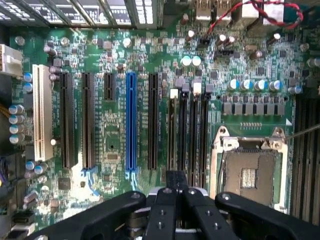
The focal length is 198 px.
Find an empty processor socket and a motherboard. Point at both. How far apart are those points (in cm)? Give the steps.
Empty processor socket: at (247, 175), depth: about 19.6 cm
Motherboard: at (115, 144), depth: about 19.4 cm
Difference in the image plane: about 13.5 cm
Depth difference = 19.6 - 19.4 = 0.2 cm
Distance = sqrt(difference in the image plane^2 + depth difference^2) = sqrt(13.5^2 + 0.2^2) = 13.5 cm
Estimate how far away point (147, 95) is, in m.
0.19
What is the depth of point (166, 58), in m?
0.19
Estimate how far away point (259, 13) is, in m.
0.16
